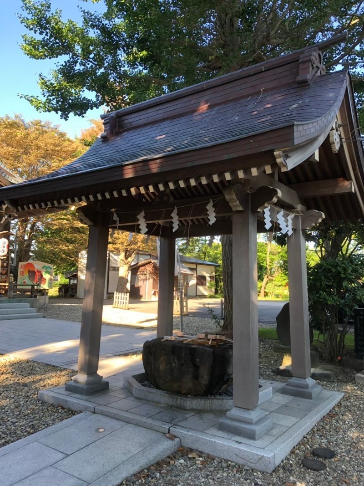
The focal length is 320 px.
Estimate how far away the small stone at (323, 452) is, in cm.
319.5
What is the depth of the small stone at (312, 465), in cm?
298.8
